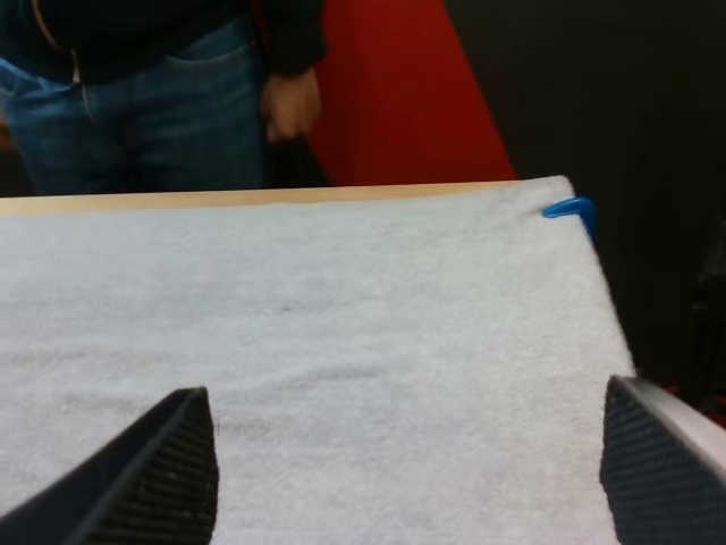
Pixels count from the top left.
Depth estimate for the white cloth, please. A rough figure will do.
57 cm
